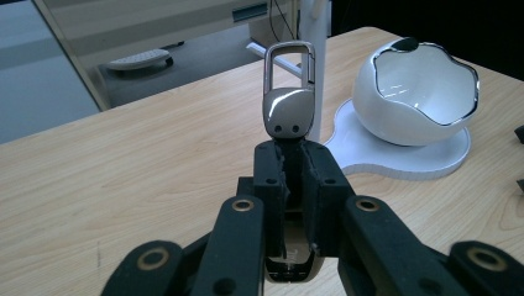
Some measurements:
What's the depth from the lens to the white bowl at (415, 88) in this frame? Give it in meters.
The white bowl at (415, 88) sits about 0.354 m away.
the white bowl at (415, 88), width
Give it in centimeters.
Something like 12.5 cm.
